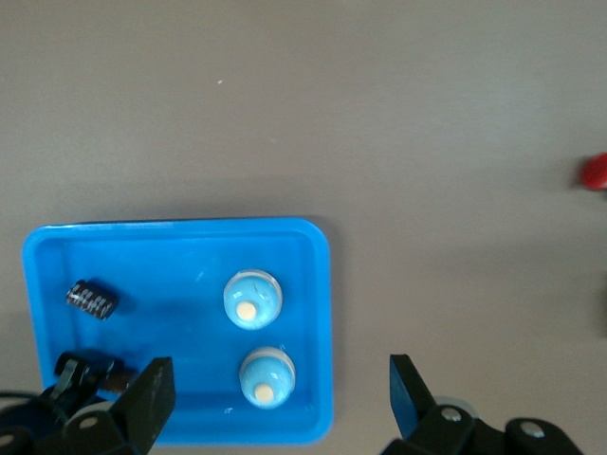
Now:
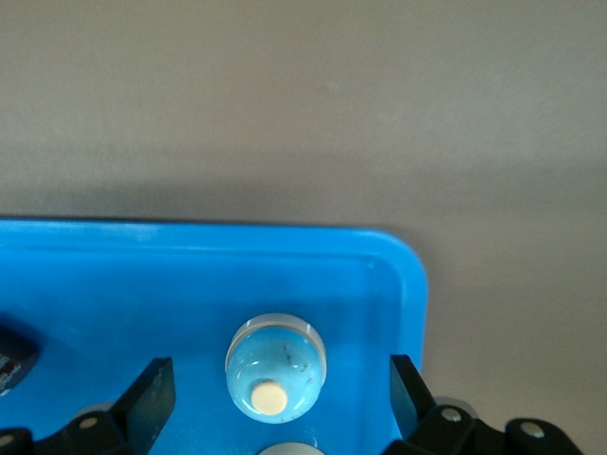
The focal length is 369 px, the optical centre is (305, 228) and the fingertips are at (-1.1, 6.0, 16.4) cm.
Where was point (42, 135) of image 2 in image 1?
[117, 176]
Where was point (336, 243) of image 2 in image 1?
[277, 225]
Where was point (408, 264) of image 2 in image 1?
[317, 236]
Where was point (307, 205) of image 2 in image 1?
[264, 206]
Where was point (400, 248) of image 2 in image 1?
[312, 227]
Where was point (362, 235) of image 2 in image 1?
[292, 221]
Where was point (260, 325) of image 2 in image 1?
[242, 275]
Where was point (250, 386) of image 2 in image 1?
[236, 303]
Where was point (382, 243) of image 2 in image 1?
[303, 225]
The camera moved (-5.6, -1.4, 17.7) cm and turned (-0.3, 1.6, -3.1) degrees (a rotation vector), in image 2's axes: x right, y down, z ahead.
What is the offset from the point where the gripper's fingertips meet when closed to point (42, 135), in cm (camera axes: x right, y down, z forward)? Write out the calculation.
Same point in image 1: (117, 176)
Lens distortion: small
Corrected for the turn = (117, 176) rotated by (0.3, -1.6, 3.1) degrees = (107, 163)
Disparity in x = 107 - 42 = 65 px
Pixels from centre = 107 - 305 = -198 px
Depth = (focal length * move right - pixels from centre * move ahead) / disparity = (369 * (-5.6) - (-198) * 17.7) / 65 = (-2066.4 - (-3504.6)) / 65 = 1438.2 / 65 = 22.1 cm
Right of the camera ~ -16.0 cm
Down from the camera ~ -5.7 cm
Offset = (right, down, depth) - fingertips = (-16.0, -5.7, 22.1) - (-1.1, 6.0, 16.4) = (-14.9, -11.7, 5.7) cm
Between the fingers? no
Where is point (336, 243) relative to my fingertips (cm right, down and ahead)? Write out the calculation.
Same point in image 1: (277, 225)
Lens distortion: small
Corrected for the turn = (277, 225) rotated by (0.3, -1.6, 3.1) degrees = (267, 221)
Disparity in x = 267 - 336 = -69 px
Pixels from centre = 267 - 305 = -38 px
Depth = (focal length * move right - pixels from centre * move ahead) / disparity = (369 * (-5.6) - (-38) * 17.7) / (-69) = (-2066.4 - (-672.6)) / (-69) = -1393.8 / (-69) = 20.2 cm
Right of the camera = (x - centre x) * depth / focal length = (336 - 305) * 20.2 / 369 = 1.7 cm
Down from the camera = (y - centre y) * depth / focal length = (243 - 228) * 20.2 / 369 = 0.8 cm
Offset = (right, down, depth) - fingertips = (1.7, 0.8, 20.2) - (-1.1, 6.0, 16.4) = (2.8, -5.2, 3.8) cm
Between the fingers? no
